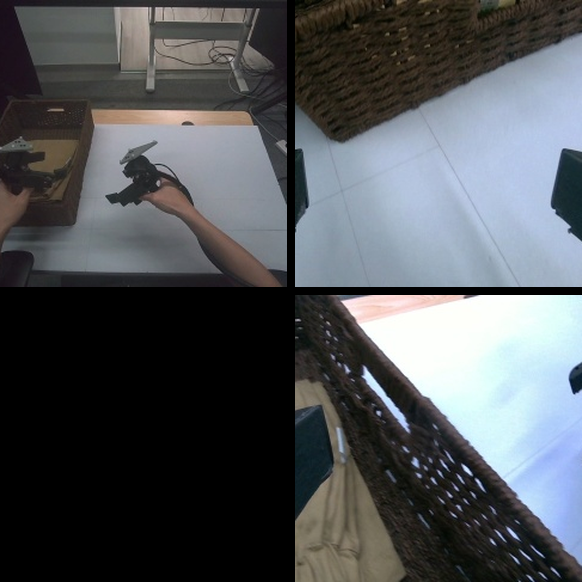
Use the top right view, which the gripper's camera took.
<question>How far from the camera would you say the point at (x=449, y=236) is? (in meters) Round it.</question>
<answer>Roughly 0.19 m from the viewpoint.</answer>
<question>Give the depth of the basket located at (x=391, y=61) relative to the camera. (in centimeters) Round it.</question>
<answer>The depth is 19 cm.</answer>
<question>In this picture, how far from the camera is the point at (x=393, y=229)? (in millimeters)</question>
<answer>Roughly 194 mm from the viewpoint.</answer>
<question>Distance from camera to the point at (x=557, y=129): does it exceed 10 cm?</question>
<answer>yep</answer>
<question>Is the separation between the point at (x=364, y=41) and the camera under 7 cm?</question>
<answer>nope</answer>
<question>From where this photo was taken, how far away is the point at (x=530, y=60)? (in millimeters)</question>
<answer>The depth is 262 mm.</answer>
